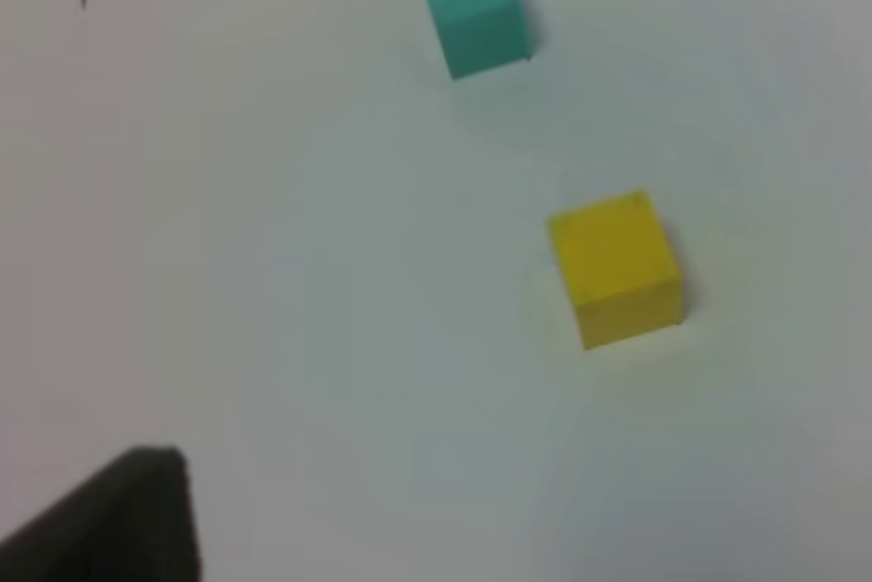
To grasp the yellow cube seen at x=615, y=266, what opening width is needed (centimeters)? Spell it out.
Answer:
Four centimetres.
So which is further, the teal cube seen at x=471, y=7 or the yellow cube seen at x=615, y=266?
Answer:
The teal cube.
